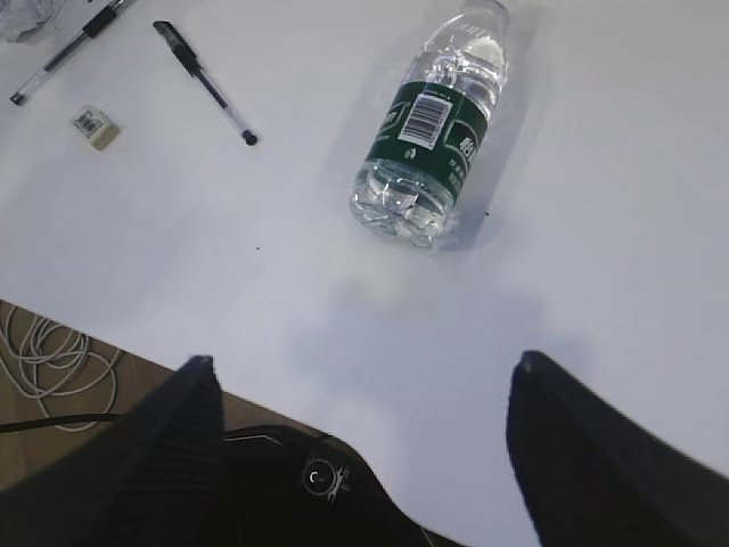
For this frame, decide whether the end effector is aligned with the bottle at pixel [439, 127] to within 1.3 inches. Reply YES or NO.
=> NO.
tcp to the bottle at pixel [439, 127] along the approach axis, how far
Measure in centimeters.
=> Roughly 21.6 centimeters.
